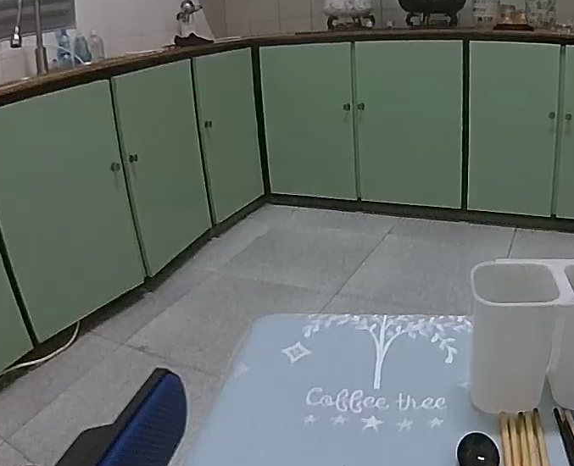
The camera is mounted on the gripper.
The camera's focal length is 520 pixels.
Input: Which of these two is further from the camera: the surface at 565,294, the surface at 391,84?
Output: surface at 391,84
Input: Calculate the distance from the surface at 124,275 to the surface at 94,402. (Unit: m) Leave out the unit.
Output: 0.5
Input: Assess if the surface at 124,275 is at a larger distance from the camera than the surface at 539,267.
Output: Yes
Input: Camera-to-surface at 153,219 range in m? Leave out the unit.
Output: 1.8
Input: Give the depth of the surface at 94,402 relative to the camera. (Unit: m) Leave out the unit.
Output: 1.3
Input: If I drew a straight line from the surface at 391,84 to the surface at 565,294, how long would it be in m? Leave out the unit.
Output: 1.8
